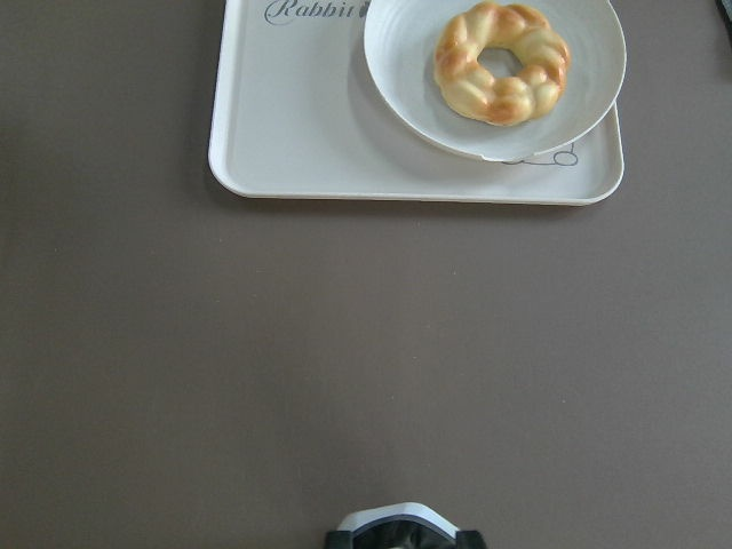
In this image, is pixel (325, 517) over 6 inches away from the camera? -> yes
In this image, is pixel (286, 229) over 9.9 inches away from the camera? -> yes
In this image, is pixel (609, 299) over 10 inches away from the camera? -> yes
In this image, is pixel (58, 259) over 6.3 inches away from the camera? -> yes
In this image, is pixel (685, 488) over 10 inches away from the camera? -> yes
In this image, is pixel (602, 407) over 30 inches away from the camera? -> no
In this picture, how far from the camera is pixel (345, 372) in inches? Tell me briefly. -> About 14.2 inches.
